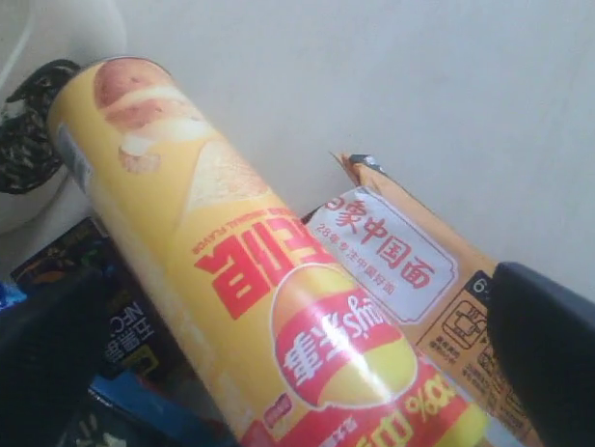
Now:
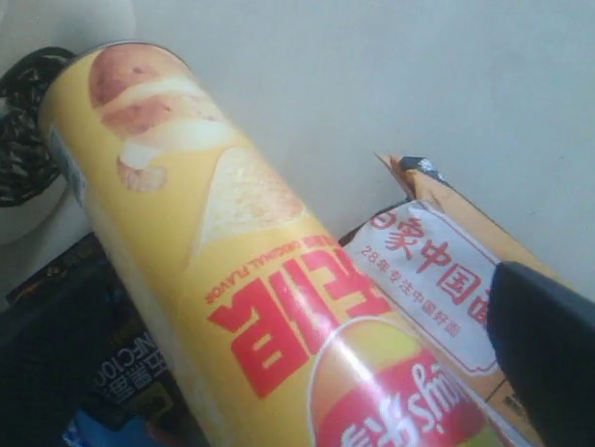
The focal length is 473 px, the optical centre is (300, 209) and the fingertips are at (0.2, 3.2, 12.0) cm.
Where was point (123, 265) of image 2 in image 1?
[123, 231]
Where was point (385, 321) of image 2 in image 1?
[330, 268]
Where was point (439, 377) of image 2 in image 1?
[368, 305]
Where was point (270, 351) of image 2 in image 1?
[242, 286]
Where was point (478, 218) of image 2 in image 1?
[408, 199]
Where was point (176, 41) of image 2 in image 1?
[164, 57]
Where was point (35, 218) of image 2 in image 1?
[34, 207]
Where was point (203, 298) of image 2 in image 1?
[191, 250]
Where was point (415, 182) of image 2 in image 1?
[360, 173]
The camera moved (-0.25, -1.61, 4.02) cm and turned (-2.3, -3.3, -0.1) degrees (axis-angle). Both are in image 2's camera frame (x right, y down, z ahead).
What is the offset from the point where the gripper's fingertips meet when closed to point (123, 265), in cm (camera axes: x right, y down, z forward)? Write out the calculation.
Same point in image 1: (123, 231)
Lens distortion: small
Without the rotation = (123, 231) rotated by (2.3, 3.3, 0.1) degrees = (154, 211)
Disparity in y = 211 - 265 = -54 px
Pixels from centre = 211 - 209 = 2 px
Depth = (focal length · move down - pixels from centre · move ahead) / disparity = (473 · (-1.61) - 2 · 4.02) / (-54) = (-761.53 - 8.04) / (-54) = -769.57 / (-54) = 14.3 cm
Right of the camera = (x - centre x) · depth / focal length = (123 - 300) · 14.3 / 473 = -5.4 cm
Down from the camera = (y - centre y) · depth / focal length = (265 - 209) · 14.3 / 473 = 1.7 cm
From the fingertips = (right, down, depth) - fingertips = (-5.4, 1.7, 14.3) - (0.2, 3.2, 12.0) = (-5.6, -1.5, 2.3) cm
Between the fingers? no
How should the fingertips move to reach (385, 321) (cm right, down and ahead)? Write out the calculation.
Same point in image 1: (330, 268)
Lens distortion: small
Without the rotation = (330, 268) rotated by (2.3, 3.3, 0.1) degrees = (357, 249)
Disparity in y = 249 - 321 = -72 px
Pixels from centre = 249 - 209 = 40 px
Depth = (focal length · move down - pixels from centre · move ahead) / disparity = (473 · (-1.61) - 40 · 4.02) / (-72) = (-761.53 - 160.8) / (-72) = -922.33 / (-72) = 12.8 cm
Right of the camera = (x - centre x) · depth / focal length = (385 - 300) · 12.8 / 473 = 2.3 cm
Down from the camera = (y - centre y) · depth / focal length = (321 - 209) · 12.8 / 473 = 3.0 cm
From the fingertips = (right, down, depth) - fingertips = (2.3, 3.0, 12.8) - (0.2, 3.2, 12.0) = (2.1, -0.2, 0.8) cm
Between the fingers? maybe
